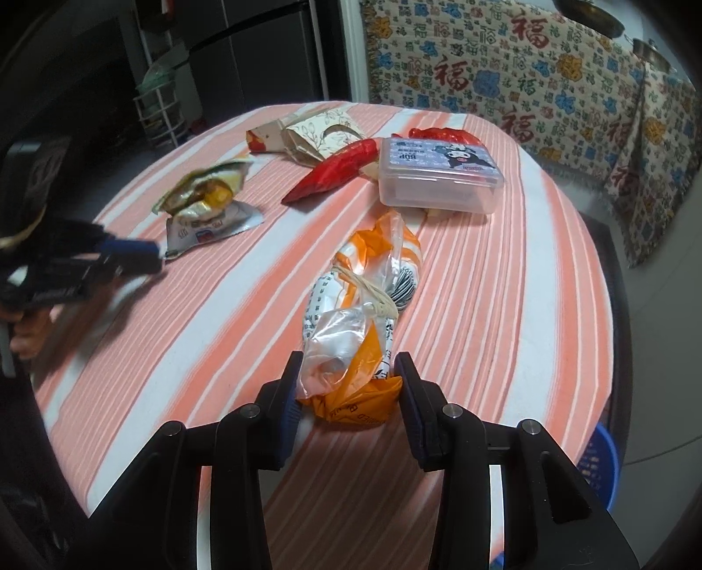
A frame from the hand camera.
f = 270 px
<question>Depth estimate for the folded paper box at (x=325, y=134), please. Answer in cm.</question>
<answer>24.7 centimeters</answer>
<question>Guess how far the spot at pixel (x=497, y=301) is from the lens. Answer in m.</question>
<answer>0.142 meters</answer>
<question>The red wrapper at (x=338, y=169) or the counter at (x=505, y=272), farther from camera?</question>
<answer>the red wrapper</answer>
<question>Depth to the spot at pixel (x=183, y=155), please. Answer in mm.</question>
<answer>364 millimeters</answer>
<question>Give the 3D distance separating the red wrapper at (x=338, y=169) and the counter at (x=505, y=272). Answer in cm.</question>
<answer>15.6 centimeters</answer>
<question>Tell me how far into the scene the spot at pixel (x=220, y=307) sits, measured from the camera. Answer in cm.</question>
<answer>16.2 centimeters</answer>
